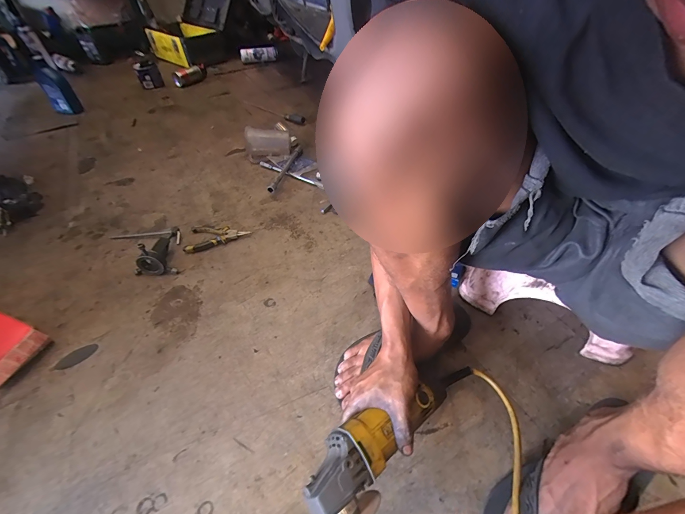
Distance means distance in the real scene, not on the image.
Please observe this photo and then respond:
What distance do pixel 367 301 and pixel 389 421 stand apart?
0.269 m

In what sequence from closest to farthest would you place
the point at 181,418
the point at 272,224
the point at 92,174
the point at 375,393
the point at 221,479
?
the point at 375,393, the point at 221,479, the point at 181,418, the point at 272,224, the point at 92,174

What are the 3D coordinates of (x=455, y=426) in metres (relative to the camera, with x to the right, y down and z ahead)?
(0.168, 0.254, 0.457)

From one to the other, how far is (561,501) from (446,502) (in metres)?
0.131

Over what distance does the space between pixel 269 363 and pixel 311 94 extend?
1271 mm

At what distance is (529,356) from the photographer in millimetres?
532

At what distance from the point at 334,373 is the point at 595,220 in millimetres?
412

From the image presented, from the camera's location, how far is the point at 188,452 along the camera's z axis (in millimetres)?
441

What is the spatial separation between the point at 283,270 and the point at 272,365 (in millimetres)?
216

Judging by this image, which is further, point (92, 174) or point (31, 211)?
point (92, 174)

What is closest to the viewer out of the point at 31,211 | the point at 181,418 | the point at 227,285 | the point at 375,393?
the point at 375,393

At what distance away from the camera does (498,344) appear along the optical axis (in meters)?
0.546

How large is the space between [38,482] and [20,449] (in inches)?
2.71

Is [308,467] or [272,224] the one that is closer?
[308,467]

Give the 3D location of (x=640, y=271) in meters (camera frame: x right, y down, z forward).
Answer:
(0.229, 0.011, 0.235)

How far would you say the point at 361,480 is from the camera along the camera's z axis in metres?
0.322

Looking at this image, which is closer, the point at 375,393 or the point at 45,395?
the point at 375,393

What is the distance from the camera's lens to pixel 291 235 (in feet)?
2.465

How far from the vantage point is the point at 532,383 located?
0.498m

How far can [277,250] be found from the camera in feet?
2.357

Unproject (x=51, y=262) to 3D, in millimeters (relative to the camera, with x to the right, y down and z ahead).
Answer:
(-708, 15, 740)

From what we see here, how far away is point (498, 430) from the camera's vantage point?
452 millimetres

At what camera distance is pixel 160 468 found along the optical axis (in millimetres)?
430
